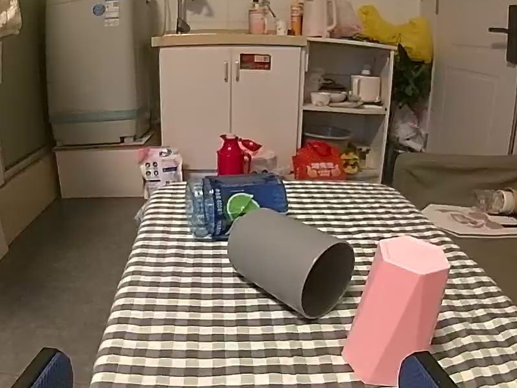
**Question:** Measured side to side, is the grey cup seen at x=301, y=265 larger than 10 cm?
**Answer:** No.

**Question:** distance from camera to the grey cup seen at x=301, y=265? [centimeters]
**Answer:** Approximately 31.1 cm.

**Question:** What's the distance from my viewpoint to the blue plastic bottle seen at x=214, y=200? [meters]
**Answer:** Roughly 0.439 m.

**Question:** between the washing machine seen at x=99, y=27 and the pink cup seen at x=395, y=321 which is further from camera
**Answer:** The washing machine is further.

